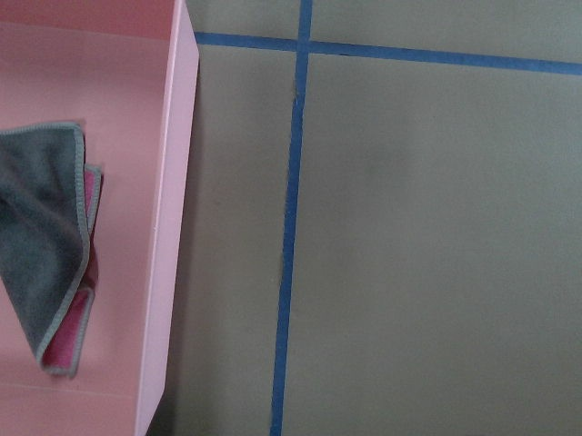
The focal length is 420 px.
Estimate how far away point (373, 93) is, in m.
0.36
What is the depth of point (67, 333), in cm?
35.4
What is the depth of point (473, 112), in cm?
36.7
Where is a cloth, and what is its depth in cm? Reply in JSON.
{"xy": [42, 253], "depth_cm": 32.9}
